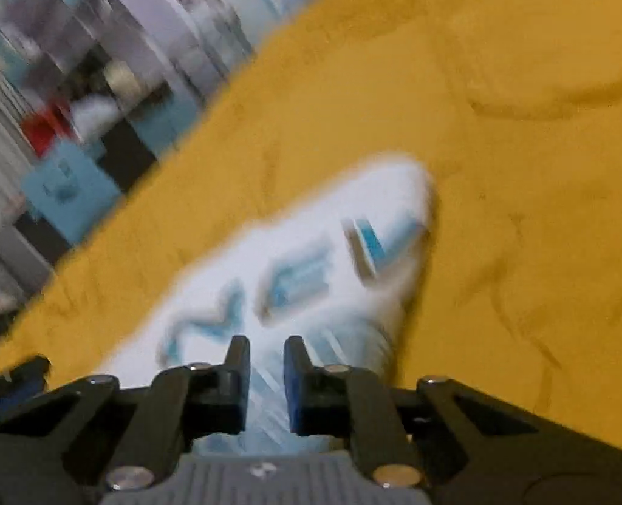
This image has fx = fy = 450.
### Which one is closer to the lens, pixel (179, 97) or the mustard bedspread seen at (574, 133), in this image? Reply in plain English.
That would be the mustard bedspread seen at (574, 133).

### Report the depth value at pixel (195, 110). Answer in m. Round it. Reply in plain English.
The camera is 2.0 m from pixel (195, 110).

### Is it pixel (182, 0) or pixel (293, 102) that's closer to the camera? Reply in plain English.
Pixel (293, 102) is the nearer one.

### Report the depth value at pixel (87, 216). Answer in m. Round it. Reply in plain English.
The depth is 1.9 m.

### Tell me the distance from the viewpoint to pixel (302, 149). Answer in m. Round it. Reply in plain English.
Roughly 0.7 m.

